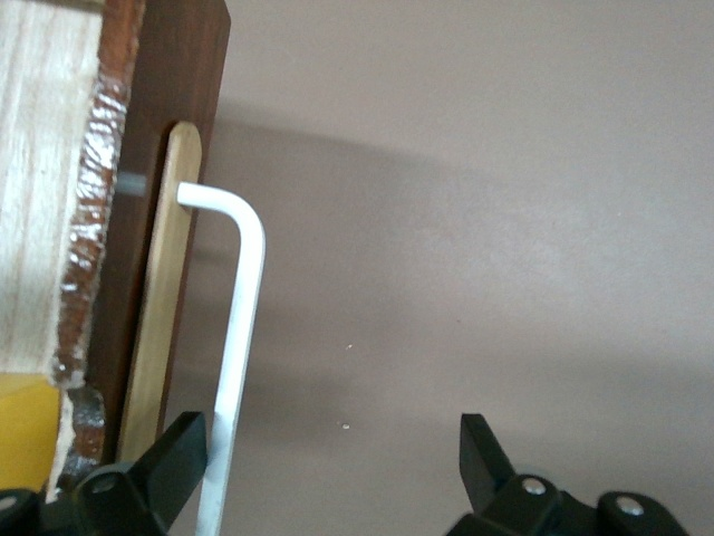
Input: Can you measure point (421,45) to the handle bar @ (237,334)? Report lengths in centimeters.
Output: 24.9 centimeters
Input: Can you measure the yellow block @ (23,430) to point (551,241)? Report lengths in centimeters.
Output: 30.5 centimeters
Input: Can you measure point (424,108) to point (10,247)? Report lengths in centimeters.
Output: 24.7 centimeters
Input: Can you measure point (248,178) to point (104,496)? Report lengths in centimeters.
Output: 22.6 centimeters
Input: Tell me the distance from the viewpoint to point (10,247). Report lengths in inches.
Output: 7.3 inches
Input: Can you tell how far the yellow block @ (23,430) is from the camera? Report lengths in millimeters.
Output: 158 millimeters
